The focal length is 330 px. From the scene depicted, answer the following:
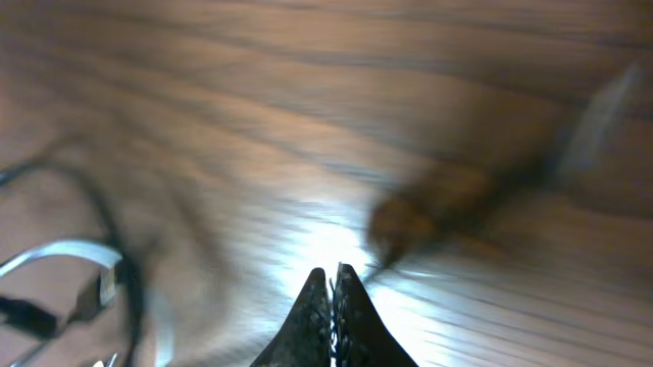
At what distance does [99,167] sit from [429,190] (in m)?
0.152

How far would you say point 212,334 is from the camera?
146 millimetres

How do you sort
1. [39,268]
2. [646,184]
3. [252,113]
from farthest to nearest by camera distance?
1. [39,268]
2. [252,113]
3. [646,184]

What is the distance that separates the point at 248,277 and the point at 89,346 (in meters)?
0.119

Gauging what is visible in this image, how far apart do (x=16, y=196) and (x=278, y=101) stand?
17.5 cm

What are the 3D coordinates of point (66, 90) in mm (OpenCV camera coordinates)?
(-126, -45, 161)

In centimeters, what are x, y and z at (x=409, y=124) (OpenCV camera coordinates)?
(2.7, -1.8, 10.5)

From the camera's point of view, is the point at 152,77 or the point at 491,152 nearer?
the point at 491,152

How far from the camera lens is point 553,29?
88mm

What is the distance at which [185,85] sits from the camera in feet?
0.442

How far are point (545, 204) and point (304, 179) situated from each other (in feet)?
0.248

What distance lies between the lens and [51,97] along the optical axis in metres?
0.166

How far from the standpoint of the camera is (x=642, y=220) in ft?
0.284

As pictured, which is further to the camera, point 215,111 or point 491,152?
point 215,111

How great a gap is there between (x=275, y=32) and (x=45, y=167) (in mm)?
150

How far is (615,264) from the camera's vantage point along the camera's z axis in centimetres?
9.0

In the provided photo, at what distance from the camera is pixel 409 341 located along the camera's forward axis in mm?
114

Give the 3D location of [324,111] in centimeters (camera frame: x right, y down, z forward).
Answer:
(0.1, -2.4, 11.4)

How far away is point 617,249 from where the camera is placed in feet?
0.293

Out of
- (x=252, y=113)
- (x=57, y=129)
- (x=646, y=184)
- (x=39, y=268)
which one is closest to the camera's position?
(x=646, y=184)

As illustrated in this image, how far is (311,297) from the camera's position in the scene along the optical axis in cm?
7.6
